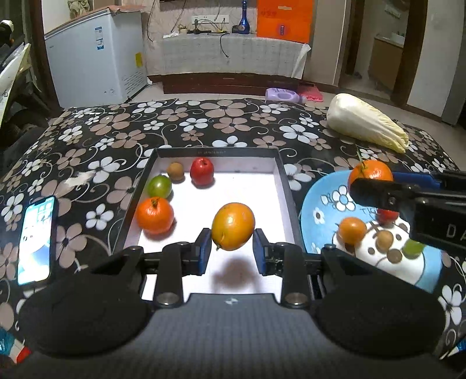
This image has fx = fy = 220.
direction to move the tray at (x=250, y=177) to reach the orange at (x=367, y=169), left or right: right
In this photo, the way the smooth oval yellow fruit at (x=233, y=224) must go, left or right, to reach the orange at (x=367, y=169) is right.
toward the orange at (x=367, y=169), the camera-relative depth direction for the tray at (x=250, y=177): closer
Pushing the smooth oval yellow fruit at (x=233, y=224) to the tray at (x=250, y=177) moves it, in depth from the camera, farther
